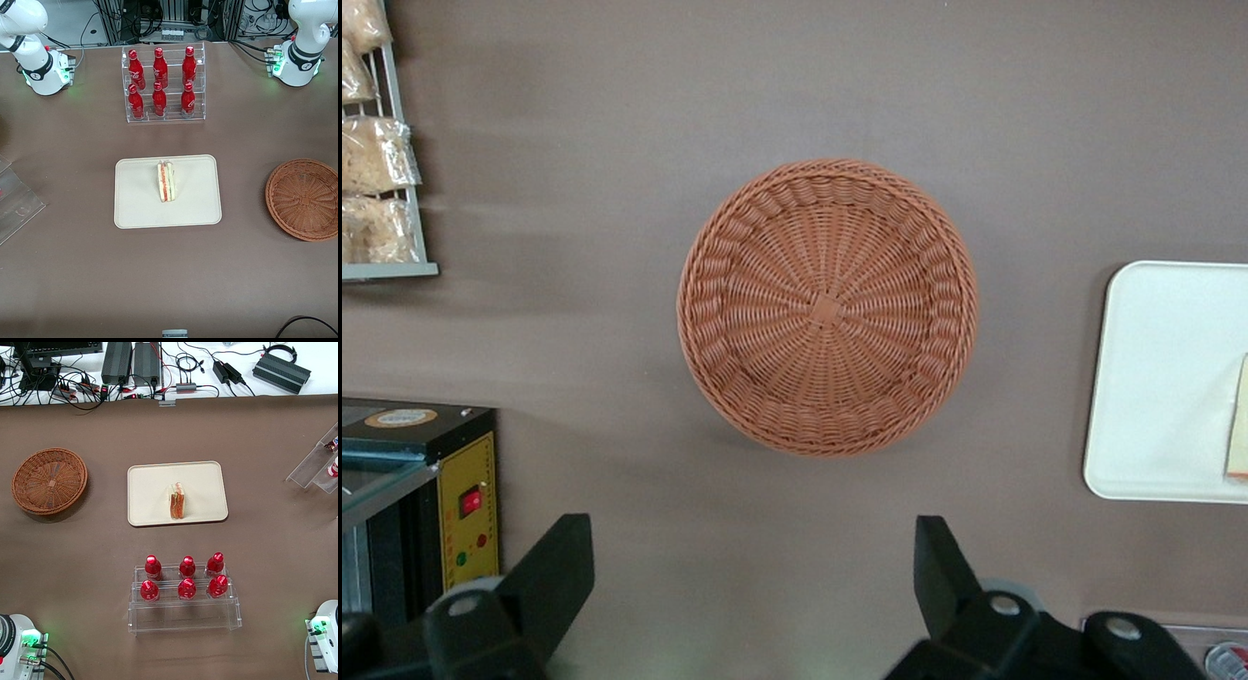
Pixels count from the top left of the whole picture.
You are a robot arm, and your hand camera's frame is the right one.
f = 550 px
Seen from the camera, the spot at pixel (752,368) lies at a depth of 23 inches.
The basket @ (829,304) sits 23 inches from the camera.
As far as I can tell, the spot at pixel (463,582) is 23 inches from the camera.
The spot at pixel (752,368) lies at a distance from the spot at pixel (738,526) of about 8 inches.
The spot at pixel (388,29) has a depth from the camera of 21 inches.
From the viewpoint of this photo, the spot at pixel (489,367) is 24 inches away.
